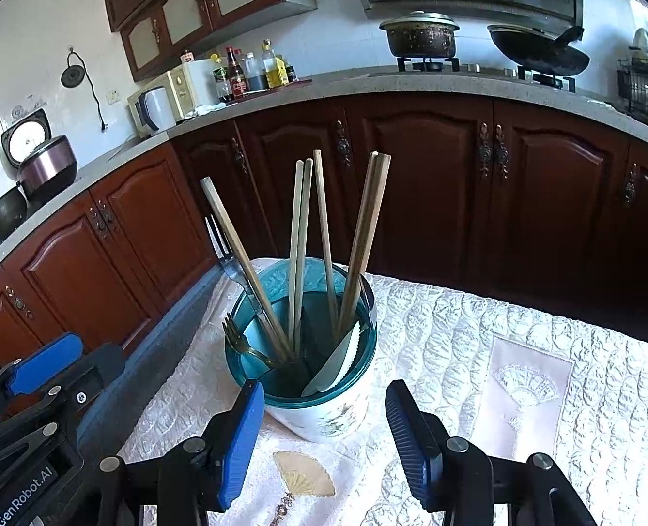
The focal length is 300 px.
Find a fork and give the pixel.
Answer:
(225, 254)

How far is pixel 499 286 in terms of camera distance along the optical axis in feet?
2.809

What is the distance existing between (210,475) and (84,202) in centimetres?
113.9

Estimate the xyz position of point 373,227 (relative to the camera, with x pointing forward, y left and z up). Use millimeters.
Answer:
(211, -35, 26)

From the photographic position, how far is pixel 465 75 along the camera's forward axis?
569mm

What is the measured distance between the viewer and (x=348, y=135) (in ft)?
2.642

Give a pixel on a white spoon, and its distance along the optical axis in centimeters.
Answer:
[334, 363], 20.2 centimeters

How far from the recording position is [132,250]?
1016 millimetres

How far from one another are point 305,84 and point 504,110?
23.05 inches

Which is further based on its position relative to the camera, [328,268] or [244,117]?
[244,117]

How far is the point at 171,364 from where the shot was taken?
1063 millimetres

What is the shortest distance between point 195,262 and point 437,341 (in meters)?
1.271

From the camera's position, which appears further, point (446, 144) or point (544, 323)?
point (446, 144)

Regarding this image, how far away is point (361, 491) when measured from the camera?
0.204 m

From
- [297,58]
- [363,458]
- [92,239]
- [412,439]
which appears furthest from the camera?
[297,58]

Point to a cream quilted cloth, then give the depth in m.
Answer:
[535, 404], 0.220 m

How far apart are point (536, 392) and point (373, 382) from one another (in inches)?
7.12

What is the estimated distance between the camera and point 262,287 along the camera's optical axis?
0.248 meters

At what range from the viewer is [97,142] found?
3.847 feet

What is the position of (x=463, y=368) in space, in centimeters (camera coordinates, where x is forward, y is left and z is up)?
(27.1, -14.6, -10.4)
